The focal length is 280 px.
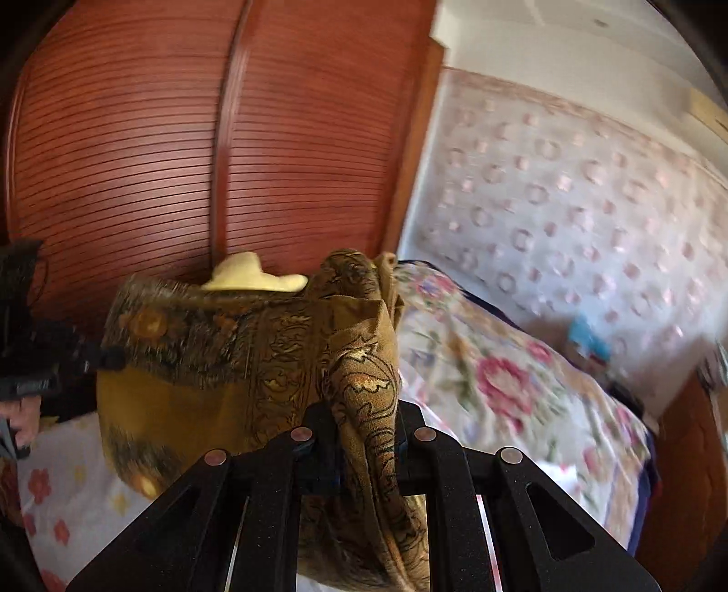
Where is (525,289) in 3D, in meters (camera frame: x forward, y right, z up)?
(1.514, 1.001, 0.126)

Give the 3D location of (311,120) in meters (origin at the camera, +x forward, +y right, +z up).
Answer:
(0.698, -0.154, 0.569)

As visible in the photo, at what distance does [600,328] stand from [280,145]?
5.875 feet

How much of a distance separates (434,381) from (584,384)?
673 mm

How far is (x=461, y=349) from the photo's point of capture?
869mm

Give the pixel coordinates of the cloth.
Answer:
(255, 346)

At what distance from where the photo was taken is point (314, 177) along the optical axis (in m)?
0.83

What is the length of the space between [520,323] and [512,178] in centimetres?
90.3

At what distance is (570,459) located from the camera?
0.54 metres

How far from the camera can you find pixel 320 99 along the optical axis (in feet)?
2.19

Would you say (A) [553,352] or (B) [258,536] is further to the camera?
(A) [553,352]

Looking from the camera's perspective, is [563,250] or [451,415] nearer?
[451,415]

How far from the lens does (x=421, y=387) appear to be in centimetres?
70.2

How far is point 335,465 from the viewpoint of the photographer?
6.9 cm

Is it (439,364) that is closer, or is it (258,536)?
(258,536)

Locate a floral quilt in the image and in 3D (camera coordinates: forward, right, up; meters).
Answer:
(500, 378), at (0.784, 0.431, -0.214)

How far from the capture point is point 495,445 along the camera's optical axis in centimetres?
57.6

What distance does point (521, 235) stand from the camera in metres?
1.45

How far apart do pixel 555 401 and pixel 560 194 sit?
3.834ft
